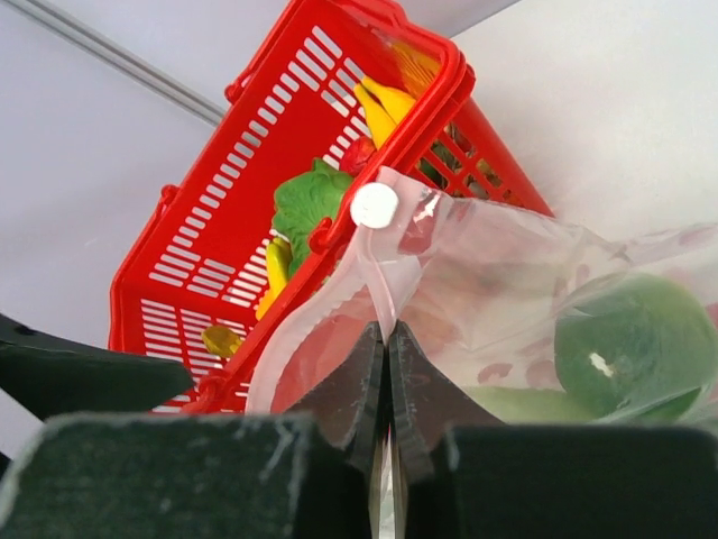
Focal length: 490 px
Please tell me the depth of the surface at [420, 378] as seen from the camera.
Answer:
3.8 inches.
From this vantage point, how far off is the surface at [250, 235]?
Answer:
25.6 inches.
How far into the scene is the surface at [202, 188], counting from the camera?
Answer:
23.2 inches.
Find the distance between the surface at [242, 378] and the camera.
Answer:
14.6 inches.
